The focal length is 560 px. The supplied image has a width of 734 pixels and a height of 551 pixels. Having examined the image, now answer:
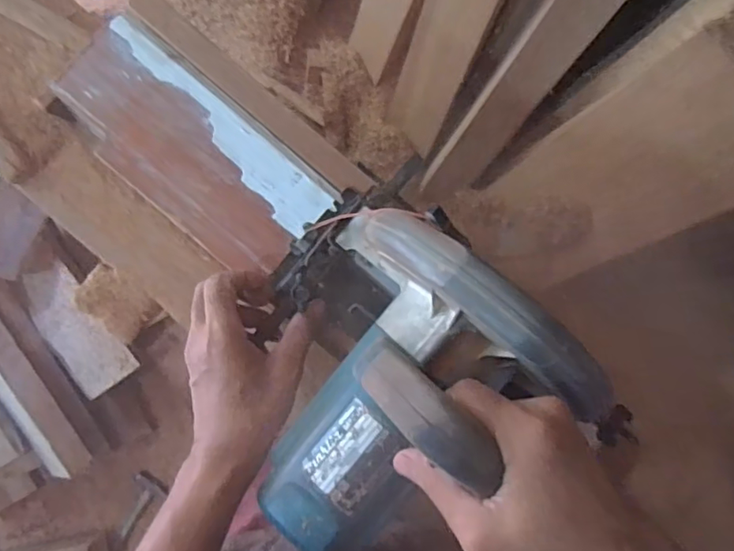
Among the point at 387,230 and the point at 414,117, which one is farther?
the point at 414,117

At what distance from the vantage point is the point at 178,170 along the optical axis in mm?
472

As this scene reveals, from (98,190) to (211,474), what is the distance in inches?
11.24

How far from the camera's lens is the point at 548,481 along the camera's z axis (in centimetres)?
29.0

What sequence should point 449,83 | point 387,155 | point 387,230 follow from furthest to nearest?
point 387,155, point 449,83, point 387,230

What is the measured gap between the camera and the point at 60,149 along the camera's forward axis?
509 mm

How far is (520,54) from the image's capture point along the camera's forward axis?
2.618 ft

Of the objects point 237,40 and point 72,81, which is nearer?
point 72,81

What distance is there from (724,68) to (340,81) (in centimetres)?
62.5

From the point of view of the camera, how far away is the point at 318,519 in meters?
0.376

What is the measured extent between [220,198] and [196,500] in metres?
0.234

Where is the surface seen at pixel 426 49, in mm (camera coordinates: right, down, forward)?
(94, -354, 863)

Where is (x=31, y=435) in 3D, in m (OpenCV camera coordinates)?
(-0.608, 0.289, 1.052)

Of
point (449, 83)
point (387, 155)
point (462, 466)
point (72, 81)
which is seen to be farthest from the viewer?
point (387, 155)

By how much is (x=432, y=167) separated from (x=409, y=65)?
194 millimetres

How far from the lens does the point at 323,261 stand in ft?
1.567

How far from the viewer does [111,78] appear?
46.6 centimetres

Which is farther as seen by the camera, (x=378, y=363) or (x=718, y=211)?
(x=718, y=211)

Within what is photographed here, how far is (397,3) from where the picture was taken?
35.14 inches

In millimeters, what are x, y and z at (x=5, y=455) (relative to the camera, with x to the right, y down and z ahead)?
(-654, 324, 1053)

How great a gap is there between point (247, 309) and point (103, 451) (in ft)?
2.799

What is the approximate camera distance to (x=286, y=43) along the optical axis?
1032mm

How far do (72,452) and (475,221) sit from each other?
846 mm
